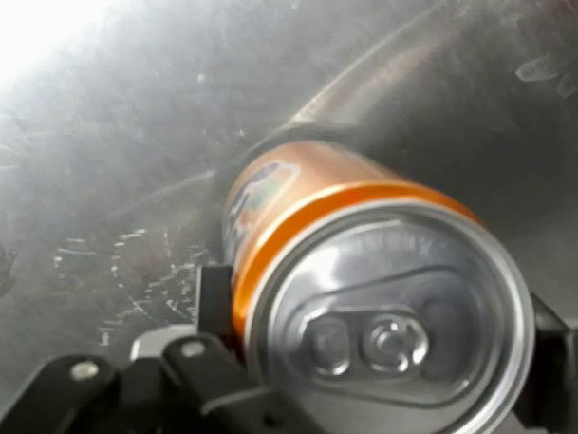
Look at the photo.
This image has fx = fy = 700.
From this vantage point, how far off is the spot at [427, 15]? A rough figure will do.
Roughly 22 cm
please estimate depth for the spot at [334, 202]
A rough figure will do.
Roughly 14 cm
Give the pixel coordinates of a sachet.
The camera can't see the sachet from here.
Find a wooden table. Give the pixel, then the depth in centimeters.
The camera can't see the wooden table from here.
